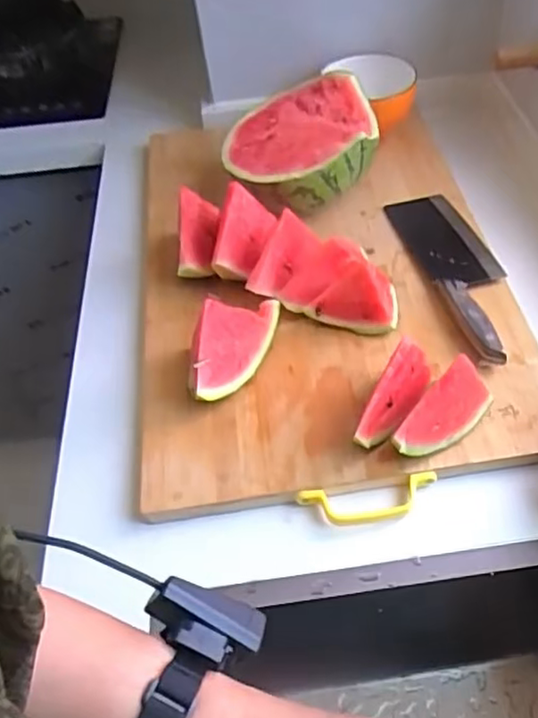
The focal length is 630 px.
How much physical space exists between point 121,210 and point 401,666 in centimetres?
69.8

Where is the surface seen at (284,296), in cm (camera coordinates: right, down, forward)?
(1.7, -6.4, 66.3)

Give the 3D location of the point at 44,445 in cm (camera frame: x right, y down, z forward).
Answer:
(-47.4, 18.7, 138.1)

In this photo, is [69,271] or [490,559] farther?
[69,271]

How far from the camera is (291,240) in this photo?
65.9cm

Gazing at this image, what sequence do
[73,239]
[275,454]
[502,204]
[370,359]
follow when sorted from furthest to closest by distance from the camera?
[73,239] → [502,204] → [370,359] → [275,454]

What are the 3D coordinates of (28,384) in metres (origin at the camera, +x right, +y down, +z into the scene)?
(-0.485, 0.056, 1.339)

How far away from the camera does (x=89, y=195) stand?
1127mm

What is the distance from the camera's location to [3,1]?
3.922ft

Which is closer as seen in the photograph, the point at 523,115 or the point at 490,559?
the point at 490,559

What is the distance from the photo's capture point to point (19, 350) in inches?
51.36

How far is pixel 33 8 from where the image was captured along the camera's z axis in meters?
1.191

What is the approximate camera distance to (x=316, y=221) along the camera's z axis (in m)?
0.789

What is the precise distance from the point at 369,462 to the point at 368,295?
0.171m

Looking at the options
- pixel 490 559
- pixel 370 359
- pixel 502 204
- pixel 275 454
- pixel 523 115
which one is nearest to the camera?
pixel 490 559

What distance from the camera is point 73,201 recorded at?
112.6 centimetres

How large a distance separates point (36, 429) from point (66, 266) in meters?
0.373

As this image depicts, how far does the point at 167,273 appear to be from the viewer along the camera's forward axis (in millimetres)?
759

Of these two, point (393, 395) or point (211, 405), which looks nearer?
point (393, 395)

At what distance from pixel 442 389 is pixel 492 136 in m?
0.634

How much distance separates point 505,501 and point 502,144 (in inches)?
26.25

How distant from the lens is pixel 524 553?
1.621 ft

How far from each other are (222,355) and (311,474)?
0.143 m
